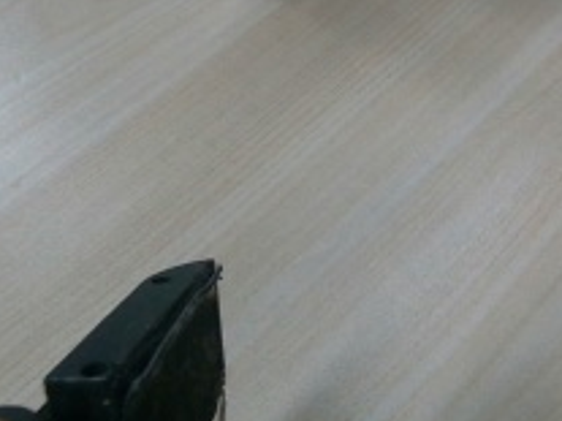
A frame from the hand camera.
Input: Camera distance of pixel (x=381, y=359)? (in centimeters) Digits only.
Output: 12.5
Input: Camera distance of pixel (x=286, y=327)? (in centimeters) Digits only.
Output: 13.5
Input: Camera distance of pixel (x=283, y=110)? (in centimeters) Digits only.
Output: 17.3
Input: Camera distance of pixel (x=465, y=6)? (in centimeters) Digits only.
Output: 18.2
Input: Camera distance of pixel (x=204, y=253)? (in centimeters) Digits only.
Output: 15.0
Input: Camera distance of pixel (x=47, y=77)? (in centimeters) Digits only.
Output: 20.0
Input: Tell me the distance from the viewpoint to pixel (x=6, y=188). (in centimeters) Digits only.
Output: 17.7
